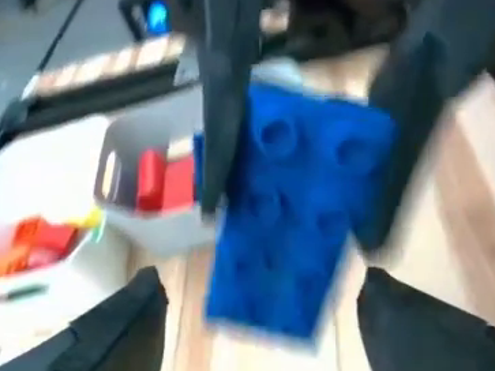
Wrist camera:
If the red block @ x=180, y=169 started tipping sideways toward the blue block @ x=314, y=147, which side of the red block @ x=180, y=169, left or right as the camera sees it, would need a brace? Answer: right
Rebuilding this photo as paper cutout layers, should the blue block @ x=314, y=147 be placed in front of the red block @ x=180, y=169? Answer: yes
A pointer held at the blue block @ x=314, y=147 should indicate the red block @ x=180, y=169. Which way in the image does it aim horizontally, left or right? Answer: left
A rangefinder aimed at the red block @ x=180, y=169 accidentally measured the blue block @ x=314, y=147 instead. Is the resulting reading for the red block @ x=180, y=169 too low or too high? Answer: too low
